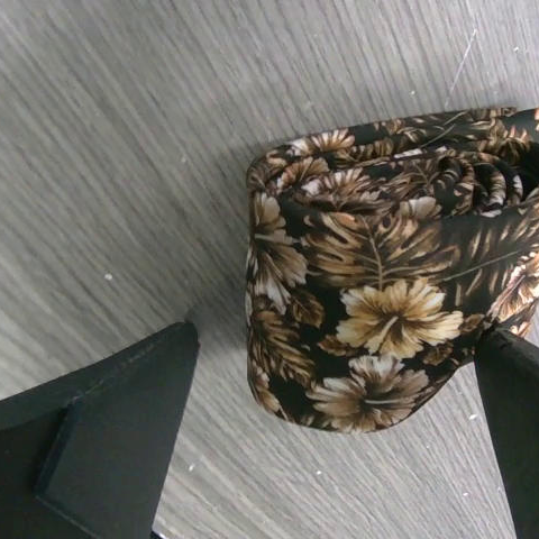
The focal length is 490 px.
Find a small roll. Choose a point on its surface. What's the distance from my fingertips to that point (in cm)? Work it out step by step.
Where the fingertips would meet: at (330, 334), depth: about 14.9 cm
Small roll: at (386, 314), depth: about 11.7 cm
Forward = object depth - fingertip depth = 11.7 - 14.9 = -3.2 cm
Right of the fingertips: about 1.4 cm
Down from the fingertips: about -0.9 cm
Total distance = sqrt(forward^2 + right^2 + down^2) = sqrt((-3.2)^2 + 1.4^2 + (-0.9)^2) = 3.6 cm
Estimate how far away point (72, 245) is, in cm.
13.0
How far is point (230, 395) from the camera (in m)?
0.167
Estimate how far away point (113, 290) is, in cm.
13.8
